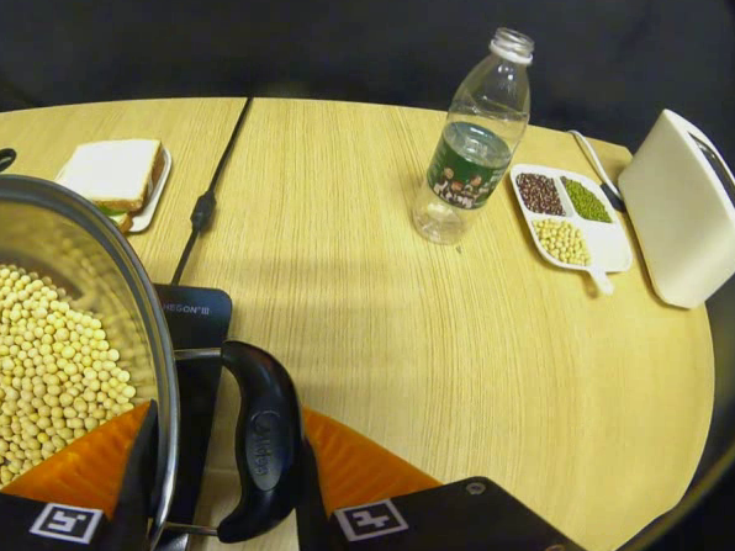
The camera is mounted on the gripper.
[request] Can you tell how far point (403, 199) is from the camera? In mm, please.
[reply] 411 mm
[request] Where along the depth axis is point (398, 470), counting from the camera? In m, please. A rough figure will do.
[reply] 0.10 m
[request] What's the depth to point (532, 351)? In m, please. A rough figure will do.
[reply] 0.34 m
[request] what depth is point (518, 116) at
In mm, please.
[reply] 248 mm
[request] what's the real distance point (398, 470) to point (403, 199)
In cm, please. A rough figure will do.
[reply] 34 cm
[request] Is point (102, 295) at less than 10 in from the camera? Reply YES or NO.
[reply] YES
